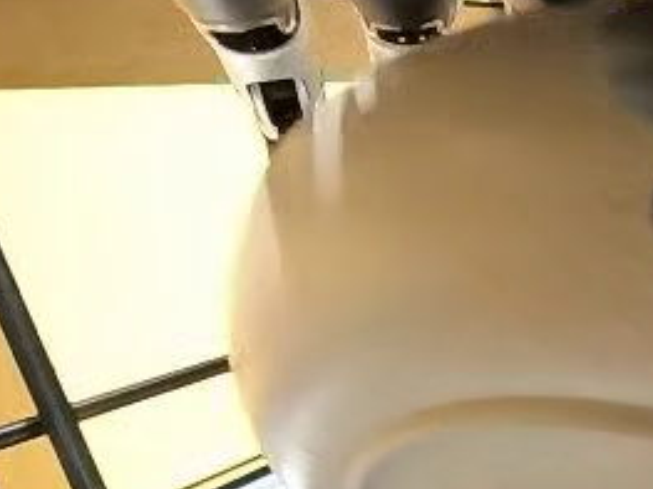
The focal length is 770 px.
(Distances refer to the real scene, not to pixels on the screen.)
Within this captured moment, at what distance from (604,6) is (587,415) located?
5.9 cm

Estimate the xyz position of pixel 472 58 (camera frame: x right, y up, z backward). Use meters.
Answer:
(0.022, 0.027, -0.118)

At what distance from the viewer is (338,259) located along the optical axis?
136mm

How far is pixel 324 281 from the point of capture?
13.9 centimetres

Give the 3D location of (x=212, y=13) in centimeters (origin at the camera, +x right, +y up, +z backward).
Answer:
(-1.5, 3.2, -12.4)

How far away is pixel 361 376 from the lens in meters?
0.137

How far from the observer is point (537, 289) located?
0.115 metres

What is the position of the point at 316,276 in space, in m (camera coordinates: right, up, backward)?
(-0.002, -0.006, -0.140)

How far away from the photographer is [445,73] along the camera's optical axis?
121 millimetres

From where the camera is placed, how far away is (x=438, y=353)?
127 mm

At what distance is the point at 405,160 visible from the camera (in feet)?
0.412

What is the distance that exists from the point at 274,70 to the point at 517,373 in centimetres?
6.6

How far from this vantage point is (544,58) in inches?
4.40

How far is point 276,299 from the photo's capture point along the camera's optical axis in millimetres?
149
